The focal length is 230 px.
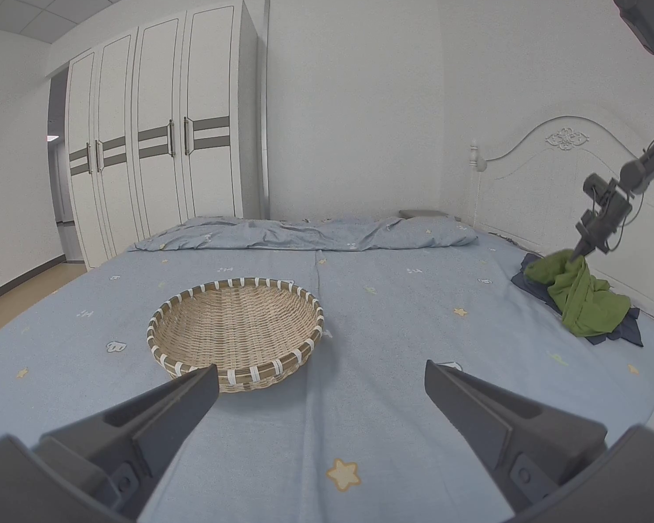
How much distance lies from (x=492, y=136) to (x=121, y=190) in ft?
8.16

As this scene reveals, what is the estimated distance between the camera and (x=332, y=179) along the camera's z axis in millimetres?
1821

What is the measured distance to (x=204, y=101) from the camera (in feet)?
3.59

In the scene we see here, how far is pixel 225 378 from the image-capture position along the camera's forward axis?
0.719ft

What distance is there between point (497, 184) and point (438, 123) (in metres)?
0.95

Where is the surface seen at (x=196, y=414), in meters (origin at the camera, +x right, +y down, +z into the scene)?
(-0.049, 0.058, 0.069)

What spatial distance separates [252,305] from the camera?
46.8 cm

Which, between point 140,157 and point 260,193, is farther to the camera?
point 260,193

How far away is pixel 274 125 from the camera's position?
5.363ft

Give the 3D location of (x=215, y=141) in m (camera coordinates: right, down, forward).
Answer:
(-0.676, -0.724, 1.193)

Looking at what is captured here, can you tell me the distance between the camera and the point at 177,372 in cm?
21.9

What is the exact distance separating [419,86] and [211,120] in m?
1.69

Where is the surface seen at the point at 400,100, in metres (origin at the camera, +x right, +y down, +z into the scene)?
(0.622, -1.343, 1.616)

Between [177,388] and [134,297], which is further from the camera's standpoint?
[134,297]

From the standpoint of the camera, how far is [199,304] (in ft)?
1.37

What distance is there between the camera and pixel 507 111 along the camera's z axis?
939 millimetres

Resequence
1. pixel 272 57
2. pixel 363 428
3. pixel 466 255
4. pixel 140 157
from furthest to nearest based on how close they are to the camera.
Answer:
pixel 272 57
pixel 140 157
pixel 466 255
pixel 363 428

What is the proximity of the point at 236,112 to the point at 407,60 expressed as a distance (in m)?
1.52

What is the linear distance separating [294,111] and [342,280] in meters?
1.61

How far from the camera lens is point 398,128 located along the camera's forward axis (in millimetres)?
1700

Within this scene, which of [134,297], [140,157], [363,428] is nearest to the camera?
[363,428]

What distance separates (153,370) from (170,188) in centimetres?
137.1

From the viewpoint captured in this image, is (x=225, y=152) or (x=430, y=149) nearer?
(x=225, y=152)
